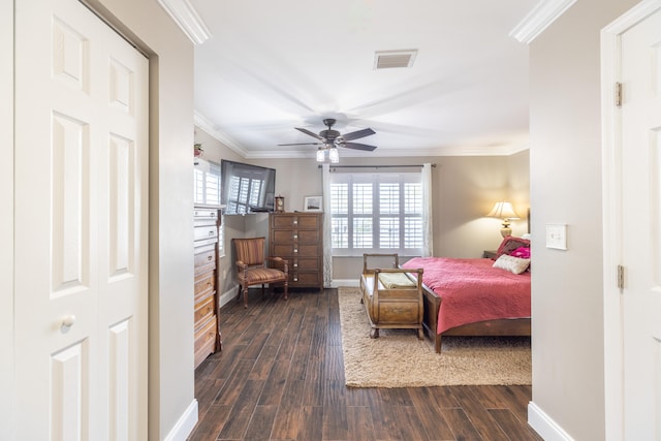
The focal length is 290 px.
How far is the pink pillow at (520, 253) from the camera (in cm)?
372.7
